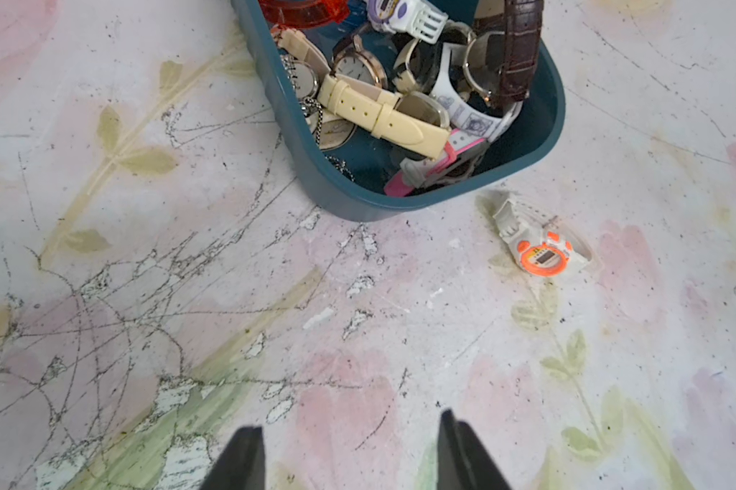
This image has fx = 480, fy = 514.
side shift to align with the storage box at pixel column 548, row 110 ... Right by 0.11m.
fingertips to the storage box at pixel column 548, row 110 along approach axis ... 0.20m.
